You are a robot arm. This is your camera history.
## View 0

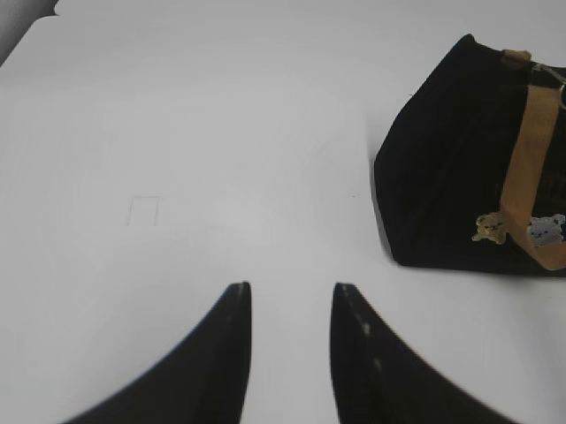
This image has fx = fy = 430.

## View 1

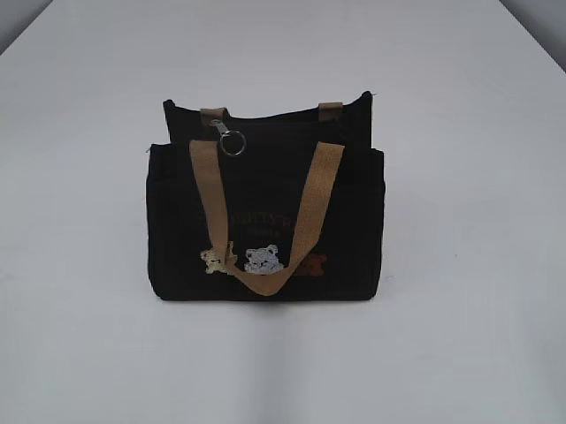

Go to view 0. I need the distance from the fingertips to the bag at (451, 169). Approximately 11.4 inches.
